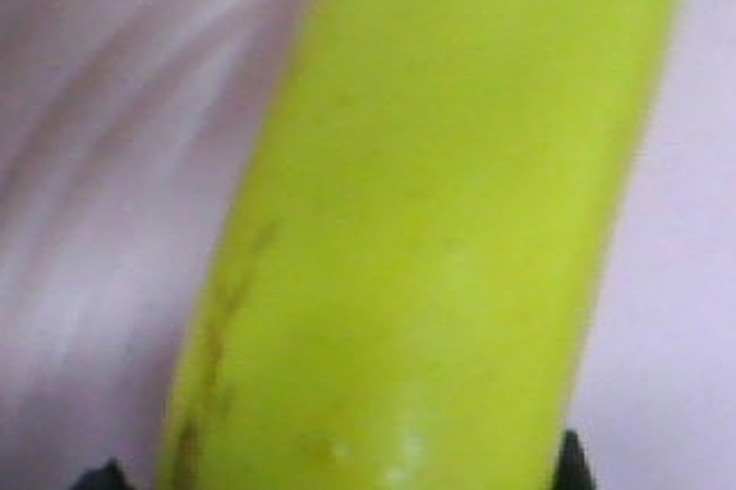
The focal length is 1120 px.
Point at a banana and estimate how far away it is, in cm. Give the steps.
Location: (382, 350)
Edge pixels: (193, 322), (569, 391)
Apparent size = sqrt((569 - 193)**2 + (391 - 322)**2) = 382 px
Physical size ~ 3.7 cm
Depth = focal length * physical size / apparent size = 1120 * 3.7 / 382 = 10.8 cm
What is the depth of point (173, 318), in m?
0.135
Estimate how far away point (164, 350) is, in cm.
13.5
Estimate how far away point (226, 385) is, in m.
0.104
